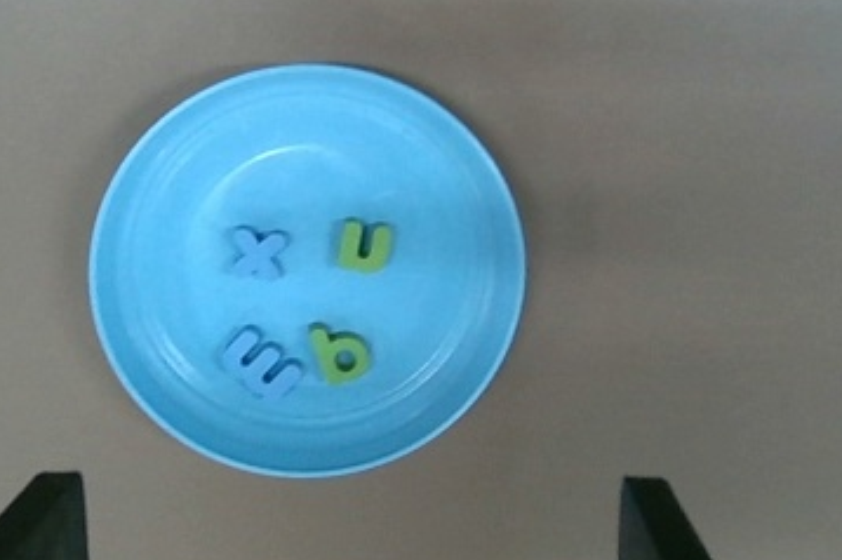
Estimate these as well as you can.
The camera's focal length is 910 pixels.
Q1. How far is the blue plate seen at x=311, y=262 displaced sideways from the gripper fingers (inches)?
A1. 1.5 inches to the left

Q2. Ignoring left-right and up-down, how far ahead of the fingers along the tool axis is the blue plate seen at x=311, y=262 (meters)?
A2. Approx. 0.277 meters

